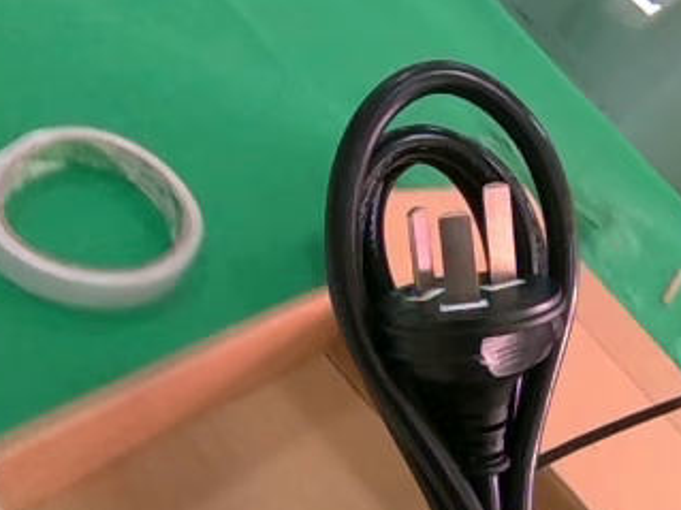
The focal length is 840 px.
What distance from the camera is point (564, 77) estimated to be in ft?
2.347

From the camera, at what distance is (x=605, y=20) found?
2977 millimetres

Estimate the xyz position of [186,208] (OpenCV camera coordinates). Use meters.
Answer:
(-0.070, -0.021, 0.404)

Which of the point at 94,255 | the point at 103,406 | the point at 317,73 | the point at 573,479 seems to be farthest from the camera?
the point at 317,73

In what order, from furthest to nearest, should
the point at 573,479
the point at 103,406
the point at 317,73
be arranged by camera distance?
the point at 317,73 > the point at 573,479 > the point at 103,406

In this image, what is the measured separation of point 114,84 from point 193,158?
5.7 centimetres

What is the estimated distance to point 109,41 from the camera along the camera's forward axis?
1.569ft

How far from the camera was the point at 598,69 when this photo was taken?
266.9 centimetres

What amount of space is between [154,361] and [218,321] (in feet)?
0.126

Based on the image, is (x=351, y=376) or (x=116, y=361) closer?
(x=116, y=361)

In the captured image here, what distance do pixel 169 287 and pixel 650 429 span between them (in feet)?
0.878

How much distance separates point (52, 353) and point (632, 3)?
3318 mm

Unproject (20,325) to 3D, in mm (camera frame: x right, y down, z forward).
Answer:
(-123, 28, 341)

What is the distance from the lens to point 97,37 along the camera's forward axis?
1.555ft

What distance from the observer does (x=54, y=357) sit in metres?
0.338

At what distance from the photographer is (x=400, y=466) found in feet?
1.215

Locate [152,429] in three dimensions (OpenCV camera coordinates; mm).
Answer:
(-70, 66, 322)

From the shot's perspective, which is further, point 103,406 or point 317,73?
point 317,73

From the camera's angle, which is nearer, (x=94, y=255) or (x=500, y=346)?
(x=500, y=346)

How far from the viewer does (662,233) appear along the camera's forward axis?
2.037ft

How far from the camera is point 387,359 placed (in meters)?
0.128

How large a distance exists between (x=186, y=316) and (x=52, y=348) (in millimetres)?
59

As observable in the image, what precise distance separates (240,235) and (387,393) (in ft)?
0.997
